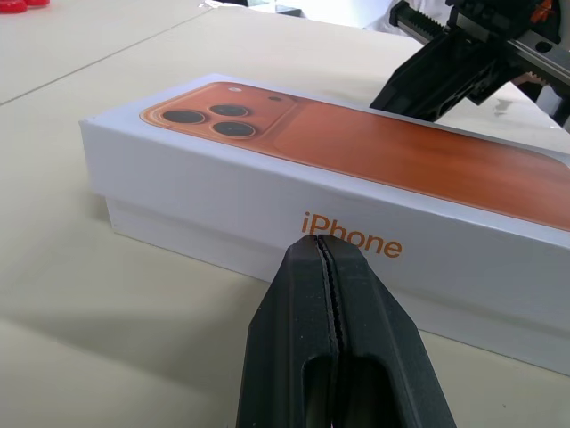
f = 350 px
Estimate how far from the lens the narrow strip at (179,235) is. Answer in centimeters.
Around 13.4 cm
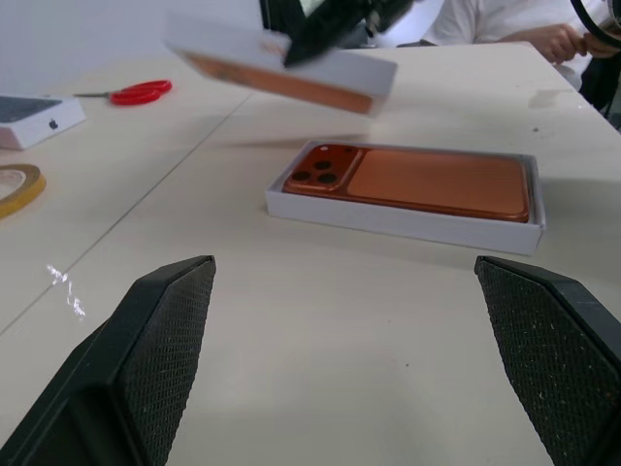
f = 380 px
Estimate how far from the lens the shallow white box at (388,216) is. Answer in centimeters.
Around 25.0 cm
